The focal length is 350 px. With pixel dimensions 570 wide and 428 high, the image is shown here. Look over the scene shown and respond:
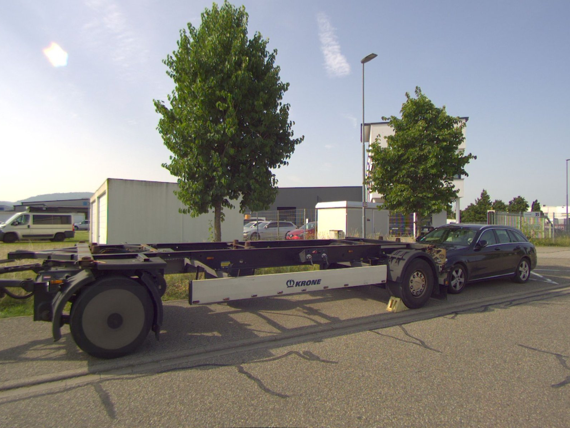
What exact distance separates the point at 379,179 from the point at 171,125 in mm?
7241

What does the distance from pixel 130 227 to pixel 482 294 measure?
481 inches

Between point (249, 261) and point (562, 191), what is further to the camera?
point (562, 191)

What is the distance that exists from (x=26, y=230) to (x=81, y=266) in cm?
2588

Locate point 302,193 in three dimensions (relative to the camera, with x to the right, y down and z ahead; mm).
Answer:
(3543, -4032, 71976)

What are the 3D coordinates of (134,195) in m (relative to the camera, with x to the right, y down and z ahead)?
(-6.17, -0.74, 13.99)

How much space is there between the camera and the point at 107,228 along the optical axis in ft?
44.1

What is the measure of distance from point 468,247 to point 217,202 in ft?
19.3

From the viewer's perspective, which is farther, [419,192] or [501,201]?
[501,201]

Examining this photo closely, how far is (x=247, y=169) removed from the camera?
25.7ft

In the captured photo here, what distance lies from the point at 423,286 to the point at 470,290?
1971mm

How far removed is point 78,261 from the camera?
12.0 ft

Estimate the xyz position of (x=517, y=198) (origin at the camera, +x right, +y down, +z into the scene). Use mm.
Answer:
(34115, -2212, 53772)

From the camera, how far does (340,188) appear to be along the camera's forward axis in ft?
231

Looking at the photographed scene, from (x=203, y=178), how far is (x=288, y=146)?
7.29 feet

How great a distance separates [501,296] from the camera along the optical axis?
760 centimetres

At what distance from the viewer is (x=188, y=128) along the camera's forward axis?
694 cm

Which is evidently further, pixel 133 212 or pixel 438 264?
pixel 133 212

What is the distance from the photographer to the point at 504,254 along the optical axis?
905cm

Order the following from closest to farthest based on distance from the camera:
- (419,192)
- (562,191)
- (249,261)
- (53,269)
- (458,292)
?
(53,269), (249,261), (458,292), (419,192), (562,191)

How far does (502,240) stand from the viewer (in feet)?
29.7

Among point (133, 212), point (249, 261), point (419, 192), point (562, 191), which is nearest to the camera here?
point (249, 261)

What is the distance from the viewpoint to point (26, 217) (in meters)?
23.9
